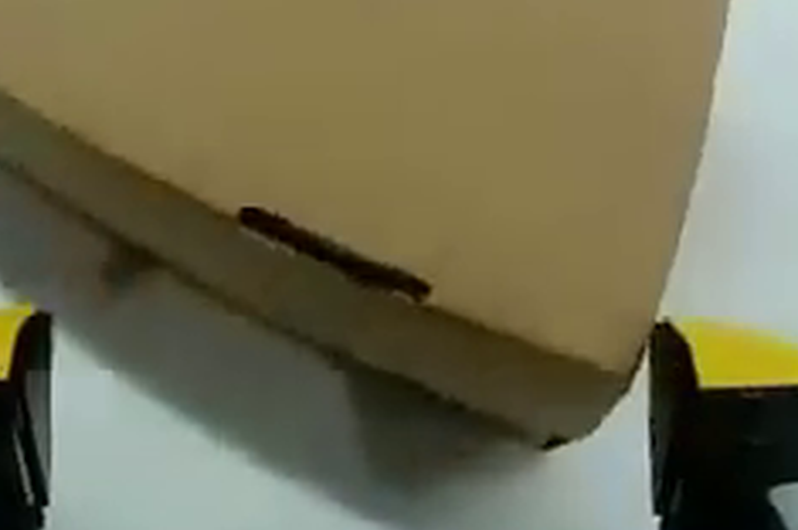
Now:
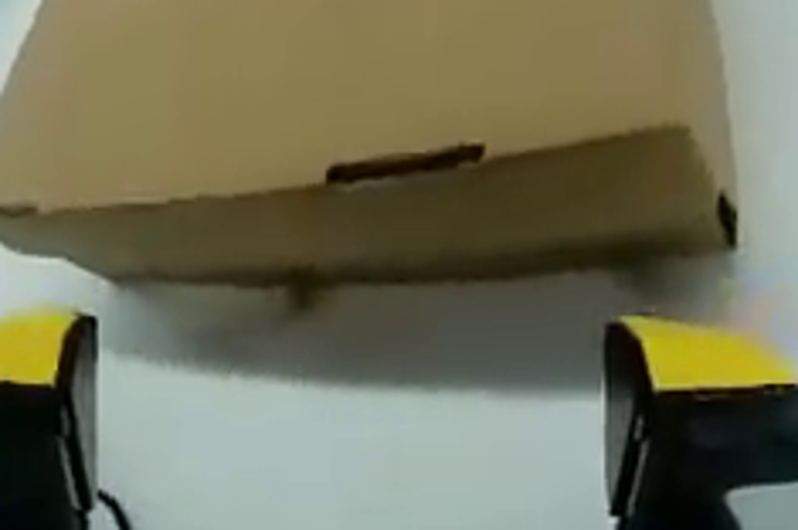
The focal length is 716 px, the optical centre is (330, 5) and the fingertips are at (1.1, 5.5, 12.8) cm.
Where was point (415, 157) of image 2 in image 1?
[351, 257]
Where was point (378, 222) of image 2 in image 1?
[253, 268]
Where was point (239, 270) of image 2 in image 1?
[73, 203]
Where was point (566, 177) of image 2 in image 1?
[455, 339]
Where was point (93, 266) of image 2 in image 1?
out of view
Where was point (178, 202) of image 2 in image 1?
[53, 122]
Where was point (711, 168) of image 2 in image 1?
[599, 413]
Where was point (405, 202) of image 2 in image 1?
[295, 272]
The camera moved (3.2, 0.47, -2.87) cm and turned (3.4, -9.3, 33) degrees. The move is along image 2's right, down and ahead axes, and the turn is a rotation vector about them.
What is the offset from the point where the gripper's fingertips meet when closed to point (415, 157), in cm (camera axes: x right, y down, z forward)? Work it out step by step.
Same point in image 1: (351, 257)
Lens distortion: small
Without the rotation = (351, 257) rotated by (-3.4, 9.3, -33) degrees = (620, 224)
Parallax in x = 620 − 415 = 205 px
Pixels from centre = 620 − 330 = 290 px
Depth = (focal length × move right − pixels from centre × move ahead) / parallax = (716 × 3.2 − 290 × (-2.87)) / 205 = (2291.2 − (-832.3)) / 205 = 3123.5 / 205 = 15.2 cm
Right of the camera = (x − centre x) × depth / focal length = (415 − 330) × 15.2 / 716 = 1.8 cm
Down from the camera = (y − centre y) × depth / focal length = (157 − 5) × 15.2 / 716 = 3.2 cm
From the fingertips = (right, down, depth) − fingertips = (1.8, 3.2, 15.2) − (1.1, 5.5, 12.8) = (0.7, -2.3, 2.4) cm
If I closed now, would that point be between the fingertips? no
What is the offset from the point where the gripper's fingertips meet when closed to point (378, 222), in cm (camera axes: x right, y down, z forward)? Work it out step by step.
Same point in image 1: (253, 268)
Lens distortion: small
Without the rotation = (253, 268) rotated by (-3.4, 9.3, -33) degrees = (537, 285)
Parallax in x = 537 − 378 = 159 px
Pixels from centre = 537 − 330 = 207 px
Depth = (focal length × move right − pixels from centre × move ahead) / parallax = (716 × 3.2 − 207 × (-2.87)) / 159 = (2291.2 − (-594.09)) / 159 = 2885.29 / 159 = 18.1 cm
Right of the camera ≈ 1.2 cm
Down from the camera ≈ 5.7 cm
From the fingertips = (right, down, depth) − fingertips = (1.2, 5.7, 18.1) − (1.1, 5.5, 12.8) = (0.1, 0.2, 5.3) cm
If I closed now, would that point be between the fingertips? no
